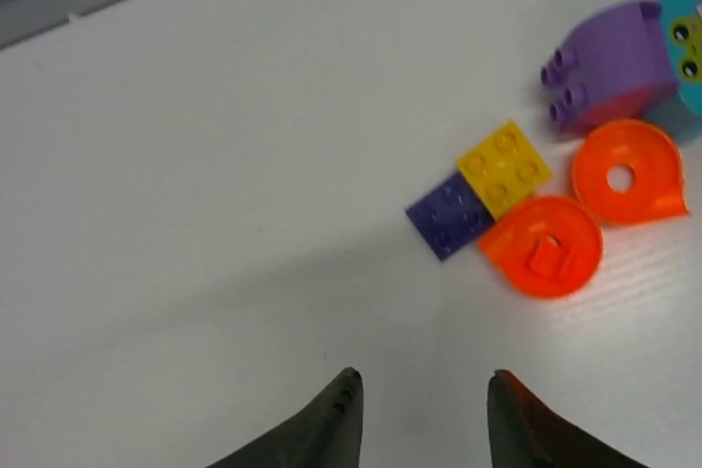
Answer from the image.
Prompt: Panning which way, right or left, would bring the orange round disc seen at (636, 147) through the centre of the view before it exits?
Response: right

Prompt: Suppose another picture is butted against this photo's right edge. Is the orange round disc nearer that shared border than the opposite edge?
Response: yes

